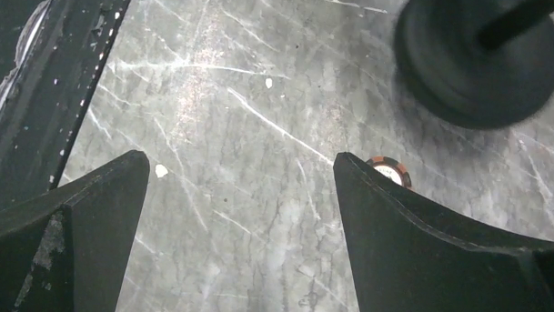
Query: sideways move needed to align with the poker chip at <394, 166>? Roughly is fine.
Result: 11 cm to the right
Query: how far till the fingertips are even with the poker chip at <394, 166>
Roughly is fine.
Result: ~8 cm
